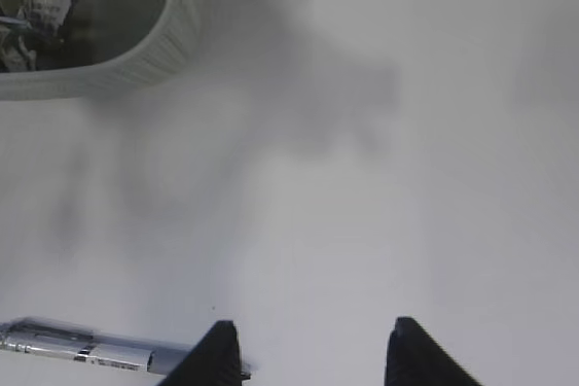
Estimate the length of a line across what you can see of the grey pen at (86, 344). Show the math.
True size ≈ 1.8 cm
Opposite edges: (84, 362), (89, 330)
Size in pixels = √((89 − 84)² + (362 − 330)²) = 32 px
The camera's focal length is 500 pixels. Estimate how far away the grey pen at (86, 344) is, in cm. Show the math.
Distance from the camera = focal length × true size / size in pixels = 500 × 1.8 / 32 = 28.1 cm
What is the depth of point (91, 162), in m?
0.278
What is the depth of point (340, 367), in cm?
28.8
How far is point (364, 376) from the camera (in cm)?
28.9
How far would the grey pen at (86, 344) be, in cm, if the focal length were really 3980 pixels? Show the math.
Distance from the camera = focal length × true size / size in pixels = 3980 × 1.8 / 32 = 223.9 cm
